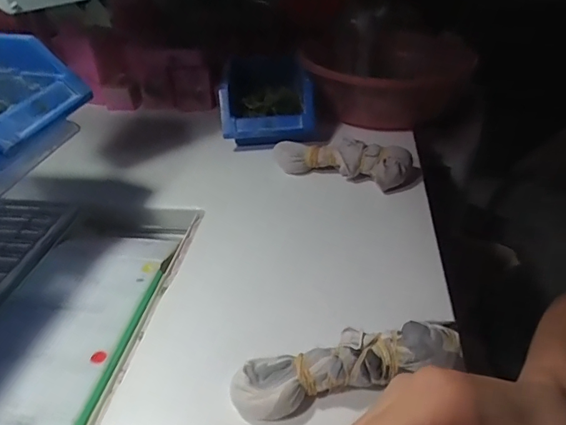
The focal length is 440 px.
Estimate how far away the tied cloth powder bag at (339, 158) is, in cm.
53.8
